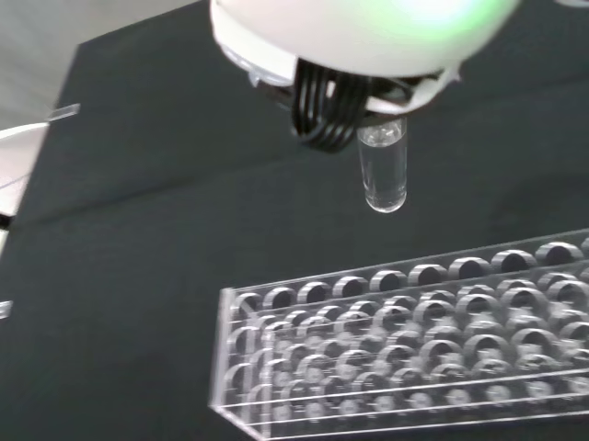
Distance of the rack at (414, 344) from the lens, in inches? 15.0in
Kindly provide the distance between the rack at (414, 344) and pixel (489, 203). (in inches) 5.0in
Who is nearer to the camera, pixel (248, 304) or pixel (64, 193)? pixel (248, 304)
